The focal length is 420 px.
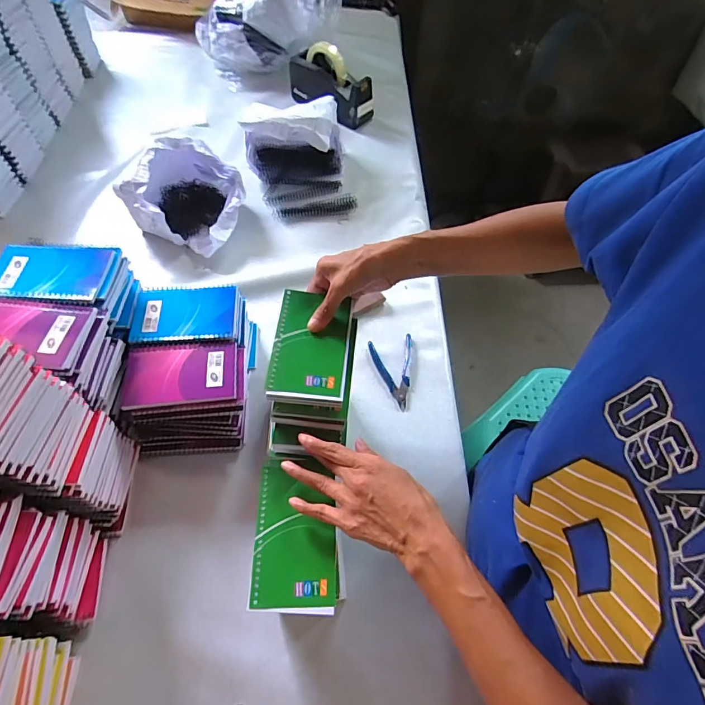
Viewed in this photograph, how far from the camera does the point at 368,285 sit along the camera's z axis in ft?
1.53

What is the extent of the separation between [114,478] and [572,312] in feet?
5.67

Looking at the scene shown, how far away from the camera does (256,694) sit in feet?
1.44

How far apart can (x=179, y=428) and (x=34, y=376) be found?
0.19 meters

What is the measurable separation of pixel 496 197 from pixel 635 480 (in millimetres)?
2051

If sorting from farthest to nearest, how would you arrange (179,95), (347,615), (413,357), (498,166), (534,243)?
(498,166) > (179,95) > (413,357) > (347,615) > (534,243)

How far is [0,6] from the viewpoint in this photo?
796 millimetres

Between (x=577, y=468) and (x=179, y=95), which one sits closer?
(x=577, y=468)

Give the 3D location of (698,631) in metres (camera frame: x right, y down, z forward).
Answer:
(0.162, 0.130, 0.195)

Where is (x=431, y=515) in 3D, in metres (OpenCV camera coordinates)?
(0.069, 0.142, 0.362)

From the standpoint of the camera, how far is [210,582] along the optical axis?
0.50 meters

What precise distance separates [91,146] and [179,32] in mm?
517

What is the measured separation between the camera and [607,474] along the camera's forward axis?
0.878 ft

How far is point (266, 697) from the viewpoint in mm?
436

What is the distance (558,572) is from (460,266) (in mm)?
301

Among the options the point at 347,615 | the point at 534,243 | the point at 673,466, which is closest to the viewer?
the point at 673,466

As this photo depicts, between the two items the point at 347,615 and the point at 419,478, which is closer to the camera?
the point at 347,615

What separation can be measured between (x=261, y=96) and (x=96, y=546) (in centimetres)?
105.7

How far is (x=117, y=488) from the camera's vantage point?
1.623ft

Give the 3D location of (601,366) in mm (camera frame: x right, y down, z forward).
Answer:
(166, 9, 277)

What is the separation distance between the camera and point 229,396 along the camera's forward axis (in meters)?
0.50

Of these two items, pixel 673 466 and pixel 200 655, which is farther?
pixel 200 655

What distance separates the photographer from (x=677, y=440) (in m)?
0.22
